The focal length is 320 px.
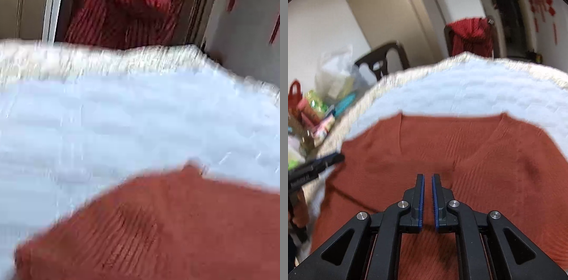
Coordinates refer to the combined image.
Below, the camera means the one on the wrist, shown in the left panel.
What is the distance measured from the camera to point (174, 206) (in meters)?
0.19

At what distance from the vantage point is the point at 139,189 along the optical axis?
188 mm

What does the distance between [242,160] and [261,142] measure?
6.2 centimetres

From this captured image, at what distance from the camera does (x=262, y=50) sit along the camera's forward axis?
258.2cm

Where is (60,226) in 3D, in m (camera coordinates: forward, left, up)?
(0.153, 0.039, -0.042)

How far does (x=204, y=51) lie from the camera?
11.271 feet

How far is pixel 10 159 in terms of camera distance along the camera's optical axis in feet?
0.67

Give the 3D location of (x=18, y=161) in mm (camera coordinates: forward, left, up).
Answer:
(204, 80, -12)

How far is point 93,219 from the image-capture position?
0.16 m

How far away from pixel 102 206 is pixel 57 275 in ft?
0.18

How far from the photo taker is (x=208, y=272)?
154mm

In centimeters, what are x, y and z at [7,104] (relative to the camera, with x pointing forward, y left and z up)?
(27.1, 11.3, 3.6)

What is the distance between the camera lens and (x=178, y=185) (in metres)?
0.20

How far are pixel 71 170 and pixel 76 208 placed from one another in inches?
1.41

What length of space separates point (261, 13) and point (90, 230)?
9.692 ft

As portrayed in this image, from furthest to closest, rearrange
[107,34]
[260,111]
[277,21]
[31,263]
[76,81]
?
[277,21] → [107,34] → [260,111] → [76,81] → [31,263]

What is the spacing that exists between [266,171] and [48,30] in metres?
0.86

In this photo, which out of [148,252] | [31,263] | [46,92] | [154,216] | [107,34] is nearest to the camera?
[31,263]

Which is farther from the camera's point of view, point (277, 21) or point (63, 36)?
point (277, 21)

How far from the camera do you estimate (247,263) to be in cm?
16.8

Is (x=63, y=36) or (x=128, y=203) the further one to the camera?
(x=63, y=36)

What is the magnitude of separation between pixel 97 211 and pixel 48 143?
0.09 m

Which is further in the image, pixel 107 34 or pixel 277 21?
pixel 277 21
